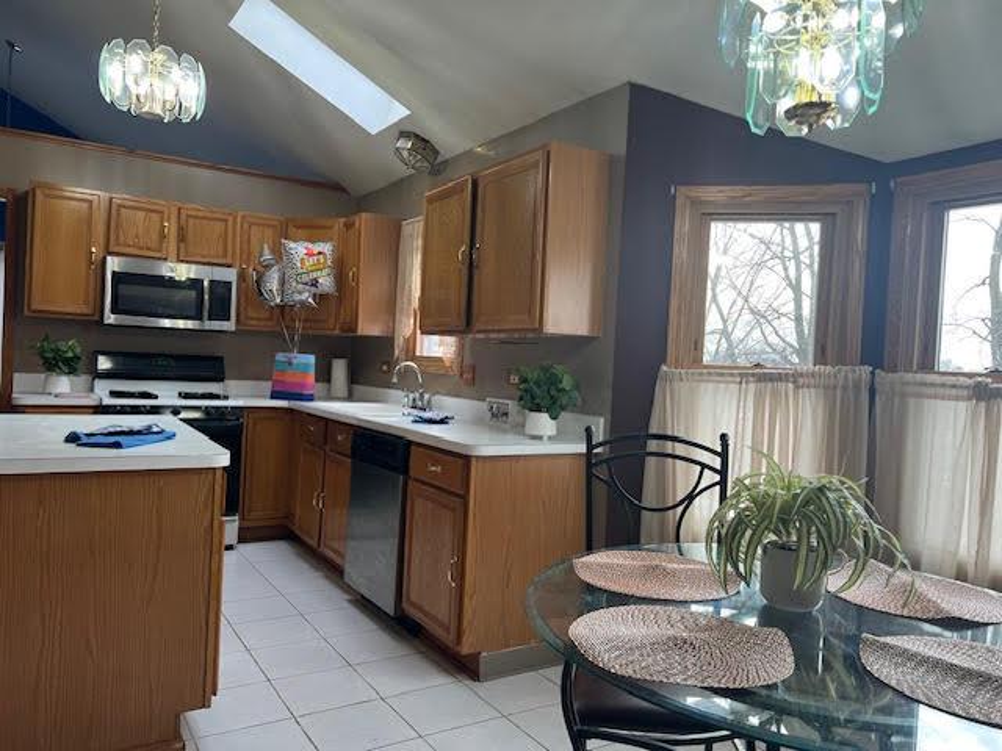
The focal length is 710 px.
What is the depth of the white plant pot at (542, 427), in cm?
290.8
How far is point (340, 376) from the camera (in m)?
5.285
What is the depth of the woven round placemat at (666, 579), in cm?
160.5
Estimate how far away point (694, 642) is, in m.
1.175
